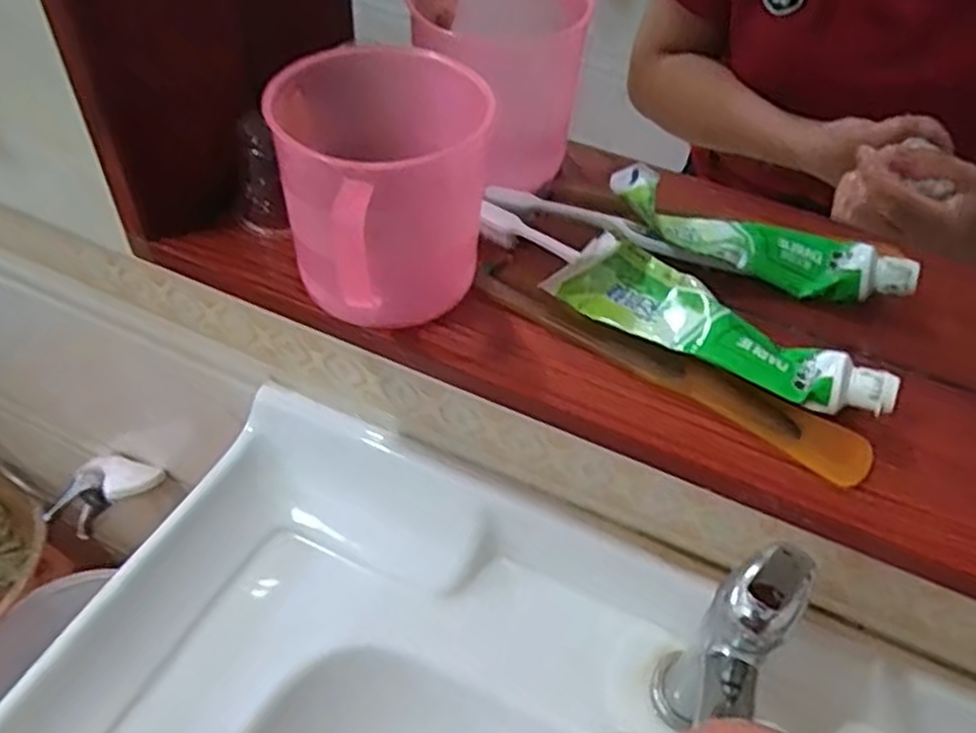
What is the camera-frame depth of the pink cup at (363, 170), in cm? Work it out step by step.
Edge pixels: (378, 44), (378, 329)
Real span across the line of sight: about 12.9 cm
Span in pixels = 329 - 44 = 285 px
Focal length: about 790 px
Depth = focal length * real span / span in pixels = 790 * 12.9 / 285 = 35.8 cm
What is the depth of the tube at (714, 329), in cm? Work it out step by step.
Edge pixels: (576, 258), (888, 414)
Real span across the line of sight: about 15.6 cm
Span in pixels = sqrt((888 - 576)^2 + (414 - 258)^2) = 349 px
Depth = focal length * real span / span in pixels = 790 * 15.6 / 349 = 35.3 cm
